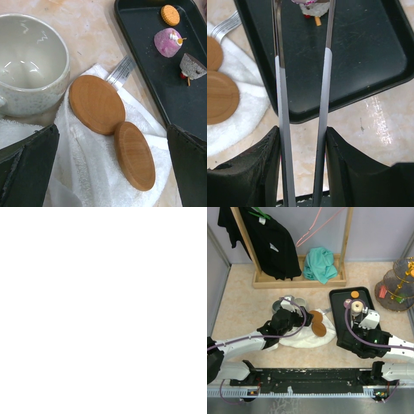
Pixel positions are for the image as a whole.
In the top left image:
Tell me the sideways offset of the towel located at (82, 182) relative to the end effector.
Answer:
2.6 cm left
